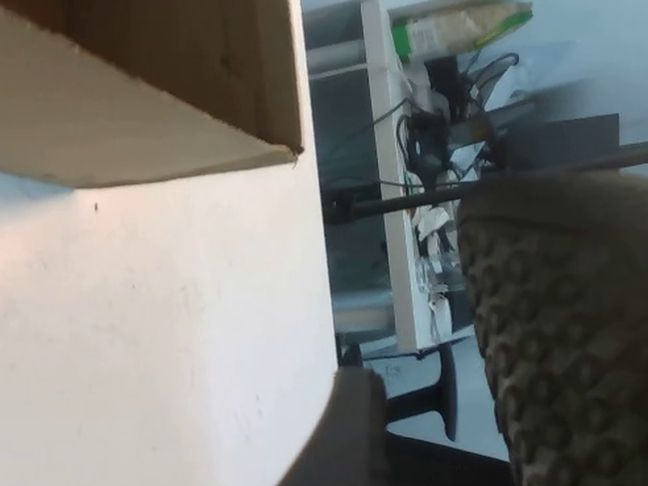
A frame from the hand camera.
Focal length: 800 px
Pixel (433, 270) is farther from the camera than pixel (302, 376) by 0.64 m.
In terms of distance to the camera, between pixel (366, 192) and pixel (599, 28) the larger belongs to pixel (599, 28).
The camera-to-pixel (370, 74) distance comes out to 1.30 m.
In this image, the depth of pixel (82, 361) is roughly 0.40 m.
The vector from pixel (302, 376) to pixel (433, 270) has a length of 0.68 m.
